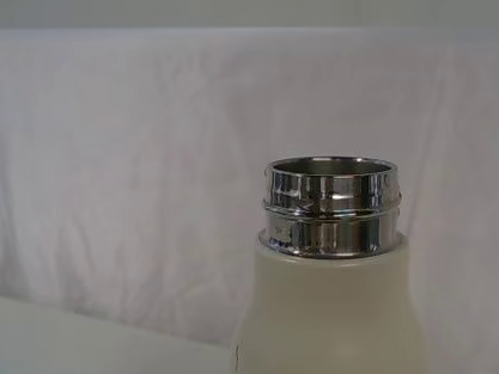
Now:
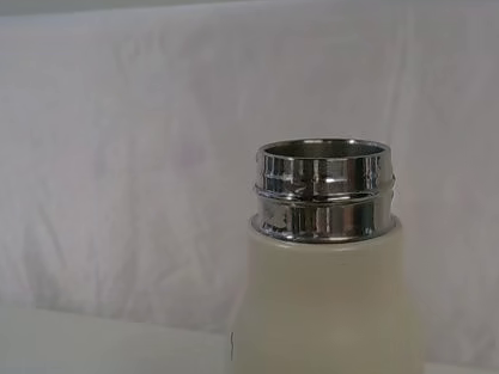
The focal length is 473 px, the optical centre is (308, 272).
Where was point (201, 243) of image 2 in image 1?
[226, 259]
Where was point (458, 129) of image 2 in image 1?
[490, 168]
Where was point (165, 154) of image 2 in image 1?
[198, 171]
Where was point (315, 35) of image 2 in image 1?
[352, 66]
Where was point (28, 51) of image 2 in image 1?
[73, 64]
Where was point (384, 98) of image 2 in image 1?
[417, 132]
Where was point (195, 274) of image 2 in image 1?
[218, 288]
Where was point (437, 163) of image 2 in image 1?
[466, 199]
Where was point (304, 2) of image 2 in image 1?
[344, 33]
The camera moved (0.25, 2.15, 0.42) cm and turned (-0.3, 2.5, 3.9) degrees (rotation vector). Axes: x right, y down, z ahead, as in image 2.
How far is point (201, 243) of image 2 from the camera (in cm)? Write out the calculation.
Match in image 1: (226, 259)
Lens distortion: small
Corrected for the turn = (226, 259) rotated by (0.3, -2.5, -3.9) degrees = (204, 263)
Disparity in y = 263 - 243 = 20 px
Pixels from centre = 263 - 272 = -9 px
Depth = (focal length × move down - pixels from centre × move ahead) / disparity = (473 × 2.15 - (-9) × 0.42) / 20 = (1016.95 - (-3.78)) / 20 = 1020.73 / 20 = 51.0 cm
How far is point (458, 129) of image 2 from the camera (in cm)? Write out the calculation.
Match in image 1: (490, 168)
Lens distortion: small
Corrected for the turn = (490, 168) rotated by (0.3, -2.5, -3.9) degrees = (459, 156)
Disparity in y = 156 - 129 = 27 px
Pixels from centre = 156 - 272 = -116 px
Depth = (focal length × move down - pixels from centre × move ahead) / disparity = (473 × 2.15 - (-116) × 0.42) / 27 = (1016.95 - (-48.72)) / 27 = 1065.67 / 27 = 39.5 cm
